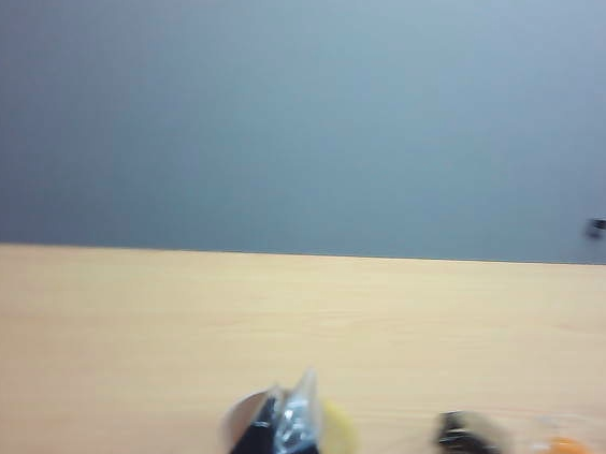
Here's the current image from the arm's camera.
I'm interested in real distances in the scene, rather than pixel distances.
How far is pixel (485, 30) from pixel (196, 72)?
around 2.6ft

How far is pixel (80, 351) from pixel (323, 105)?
around 3.3ft

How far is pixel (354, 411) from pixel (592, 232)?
around 5.3ft

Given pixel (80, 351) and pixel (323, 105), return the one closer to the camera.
pixel (80, 351)

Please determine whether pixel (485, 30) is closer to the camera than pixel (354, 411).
no

